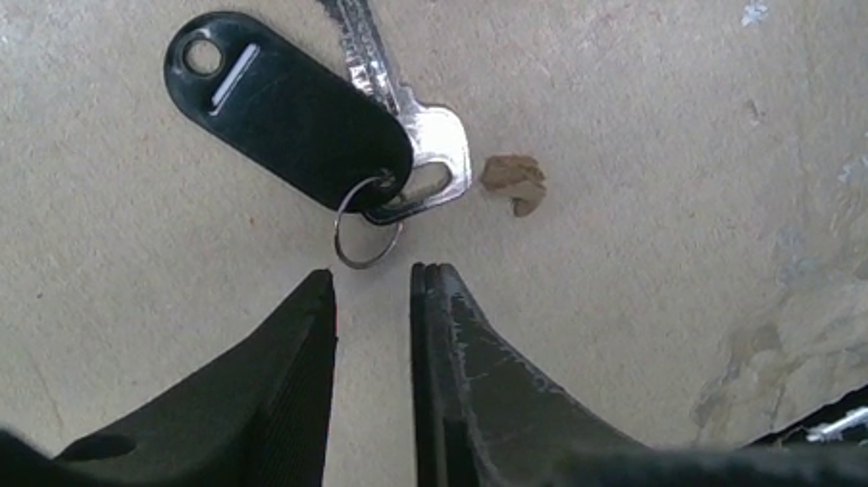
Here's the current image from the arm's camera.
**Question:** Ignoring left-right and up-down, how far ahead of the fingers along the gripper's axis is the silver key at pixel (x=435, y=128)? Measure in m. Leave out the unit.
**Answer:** 0.025

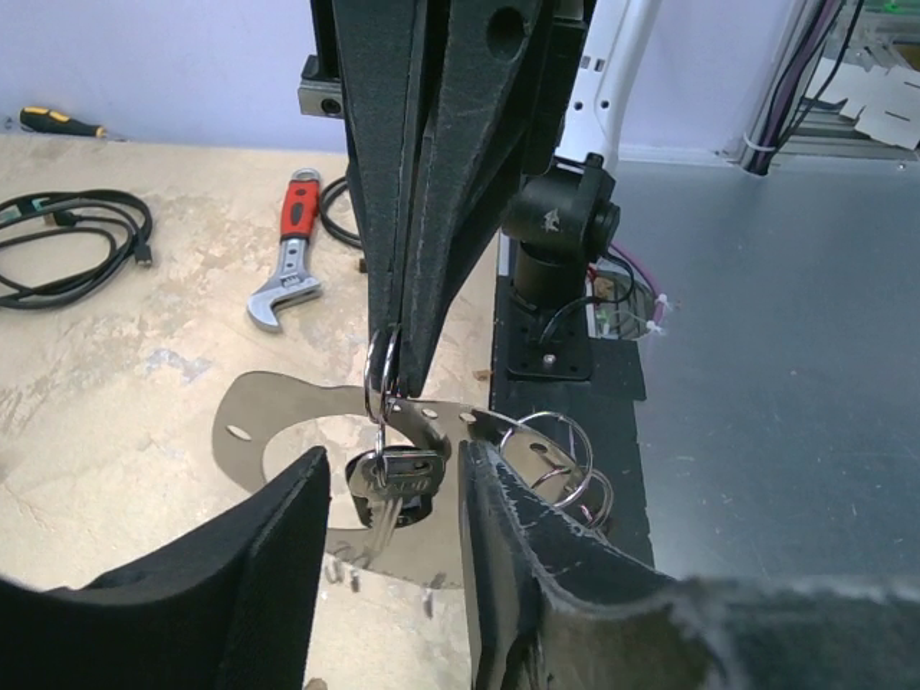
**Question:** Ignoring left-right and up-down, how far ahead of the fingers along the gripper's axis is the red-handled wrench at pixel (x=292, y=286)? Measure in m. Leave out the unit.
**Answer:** 0.342

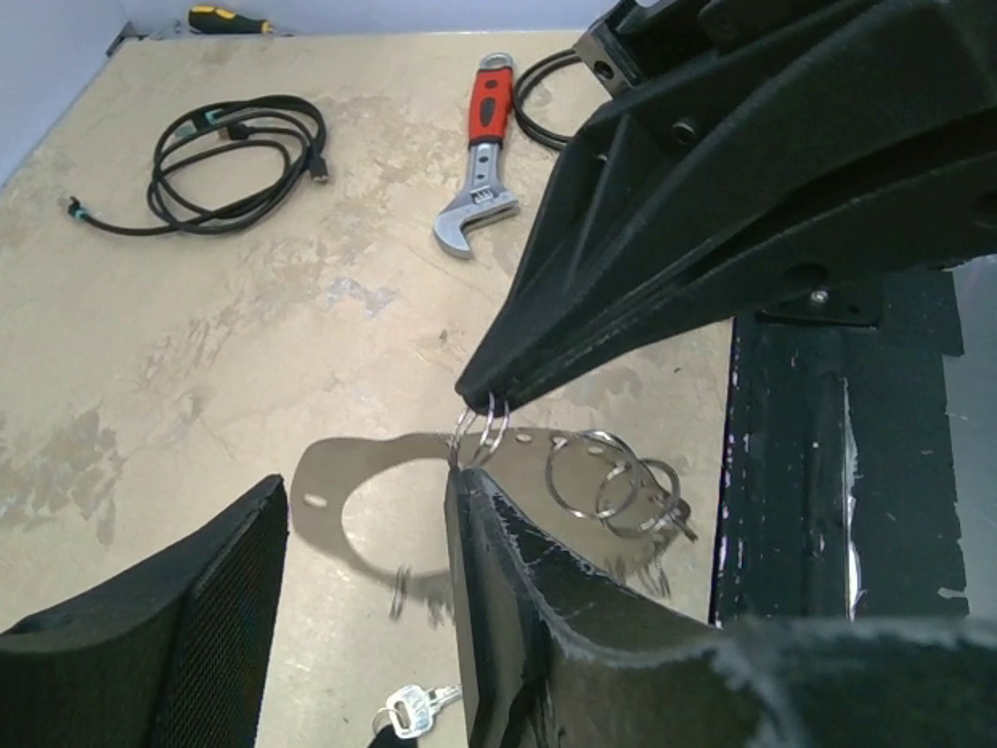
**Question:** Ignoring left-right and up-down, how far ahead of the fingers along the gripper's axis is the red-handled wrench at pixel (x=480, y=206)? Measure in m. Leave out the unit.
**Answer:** 0.371

